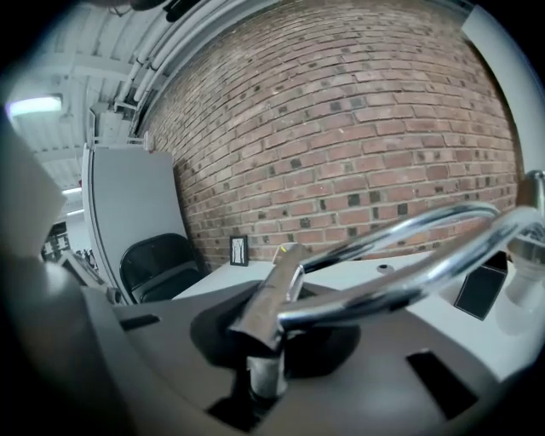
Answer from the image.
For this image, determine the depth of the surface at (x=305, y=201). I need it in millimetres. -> about 483 mm
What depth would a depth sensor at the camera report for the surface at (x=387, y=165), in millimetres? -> about 341 mm
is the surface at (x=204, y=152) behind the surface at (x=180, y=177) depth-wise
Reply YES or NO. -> NO
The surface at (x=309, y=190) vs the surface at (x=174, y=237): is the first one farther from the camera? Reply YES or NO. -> NO
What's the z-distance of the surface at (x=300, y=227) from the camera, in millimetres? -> about 513 mm
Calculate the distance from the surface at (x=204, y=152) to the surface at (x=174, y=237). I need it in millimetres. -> about 519 mm
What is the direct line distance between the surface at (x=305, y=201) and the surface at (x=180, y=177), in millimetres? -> about 885 mm
